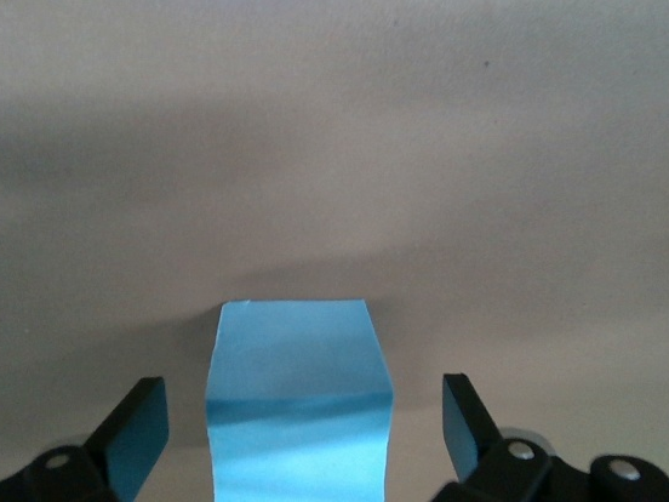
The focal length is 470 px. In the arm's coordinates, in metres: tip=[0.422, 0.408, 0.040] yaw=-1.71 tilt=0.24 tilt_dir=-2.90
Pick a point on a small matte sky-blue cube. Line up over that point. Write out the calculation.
Small matte sky-blue cube: pixel (297, 404)
Where the gripper would land: (305, 383)
Gap right in the picture ~ -0.003 m
Gap up in the picture ~ 0.008 m (measured parallel to the ground, though from here the point appears below the landing spot)
Picture right, in the arm's axes = (cos(yaw), sin(yaw)) = (cos(-1.71), sin(-1.71)) = (-0.139, -0.990)
Picture up, in the arm's axes = (-sin(yaw), cos(yaw)) = (0.990, -0.139)
Move = gap right * picture right + gap up * picture up = -0.003 * (-0.139, -0.990) + 0.008 * (0.990, -0.139) = (0.008, 0.002) m
Goal = tip + move = (0.422, 0.408) + (0.008, 0.002) = (0.430, 0.410) m
Length of the move = sqrt(0.008**2 + 0.002**2) = 0.008 m
Lined up already (within 0.02 m)? 0.008 < 0.02, so yes
